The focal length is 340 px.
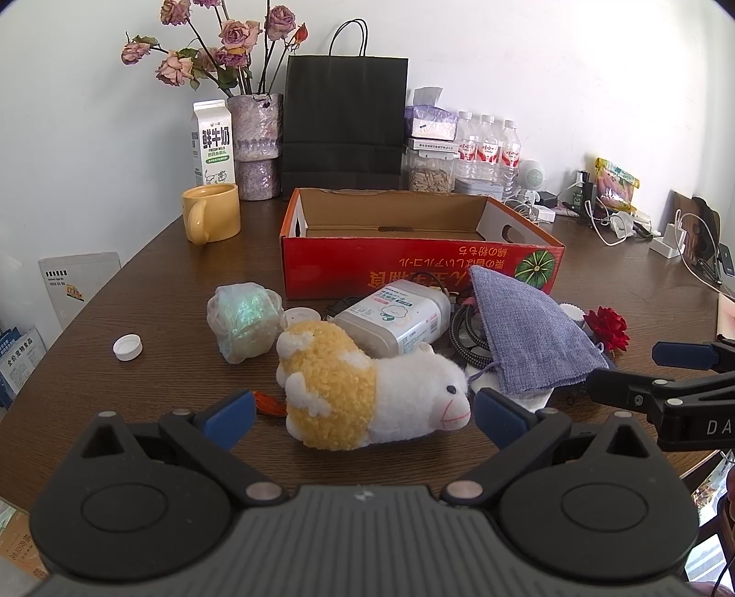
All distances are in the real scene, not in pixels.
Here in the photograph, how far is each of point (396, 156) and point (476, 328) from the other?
50.5cm

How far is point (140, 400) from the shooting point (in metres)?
0.224

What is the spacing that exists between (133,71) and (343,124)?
23.95 inches

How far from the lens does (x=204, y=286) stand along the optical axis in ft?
1.250

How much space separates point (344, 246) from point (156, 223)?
2.491ft

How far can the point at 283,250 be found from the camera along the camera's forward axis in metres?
0.325

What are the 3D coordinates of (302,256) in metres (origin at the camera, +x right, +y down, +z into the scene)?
(-0.062, -0.049, 0.329)

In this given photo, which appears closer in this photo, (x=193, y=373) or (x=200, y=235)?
(x=193, y=373)

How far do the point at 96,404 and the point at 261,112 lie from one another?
618 millimetres

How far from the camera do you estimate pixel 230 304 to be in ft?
0.815

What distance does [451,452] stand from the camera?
0.689 ft

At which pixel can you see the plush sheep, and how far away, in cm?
(367,385), 19.0 cm

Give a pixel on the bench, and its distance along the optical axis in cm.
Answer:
(160,284), 38.0 cm

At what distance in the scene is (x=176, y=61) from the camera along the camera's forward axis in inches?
16.95

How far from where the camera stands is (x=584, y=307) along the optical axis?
15.11 inches

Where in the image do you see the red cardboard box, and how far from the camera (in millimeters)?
[412, 261], 346 millimeters

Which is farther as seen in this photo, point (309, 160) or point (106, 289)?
point (309, 160)

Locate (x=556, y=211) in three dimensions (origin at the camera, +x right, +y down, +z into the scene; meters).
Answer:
(0.519, -0.259, 0.804)

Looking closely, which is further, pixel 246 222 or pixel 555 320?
pixel 246 222

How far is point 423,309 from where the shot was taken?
0.272 m
